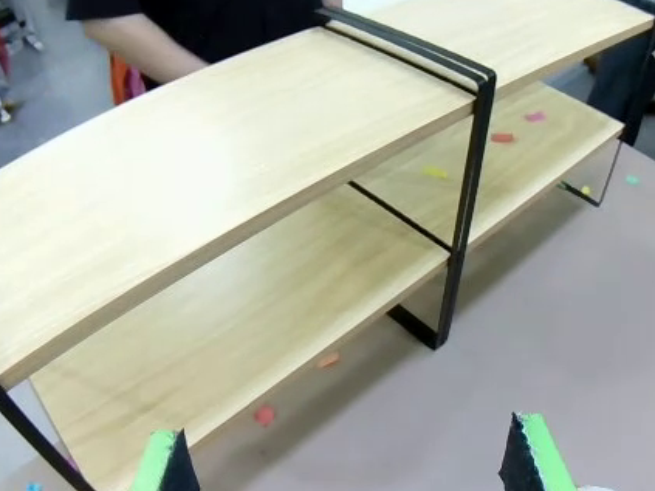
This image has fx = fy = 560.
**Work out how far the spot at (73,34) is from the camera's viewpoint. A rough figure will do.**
378 cm

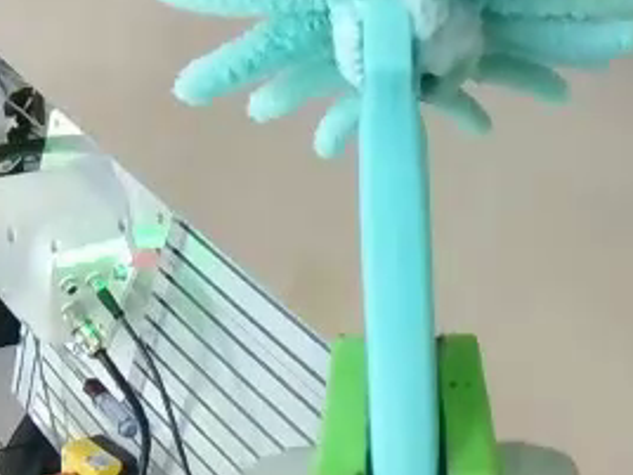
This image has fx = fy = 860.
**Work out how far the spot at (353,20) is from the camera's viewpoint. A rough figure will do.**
14 cm

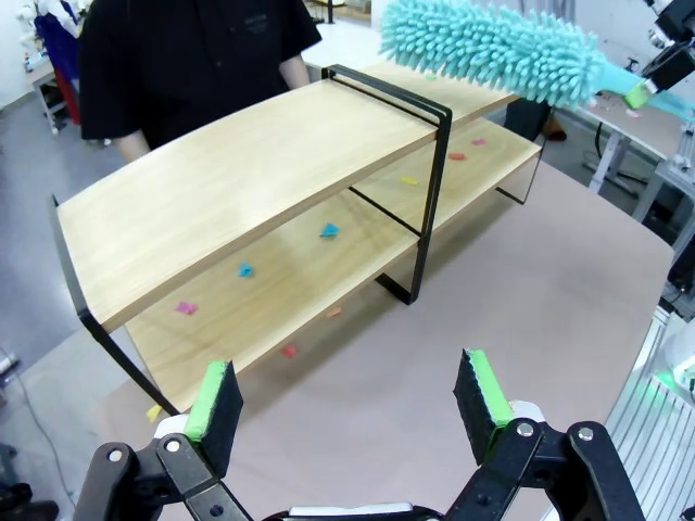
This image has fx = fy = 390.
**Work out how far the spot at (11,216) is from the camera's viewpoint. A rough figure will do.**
217 cm

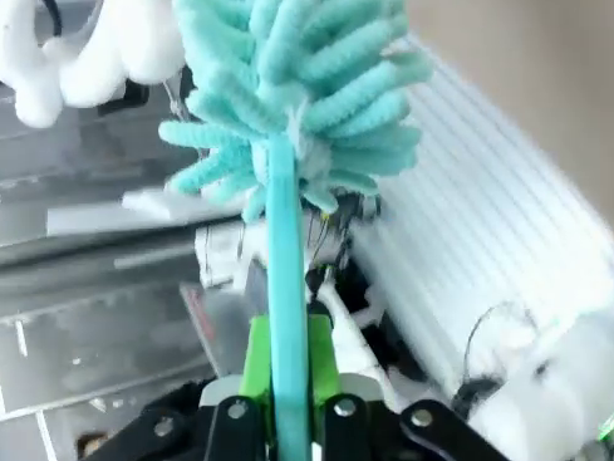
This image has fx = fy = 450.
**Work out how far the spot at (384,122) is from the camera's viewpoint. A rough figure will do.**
14 cm

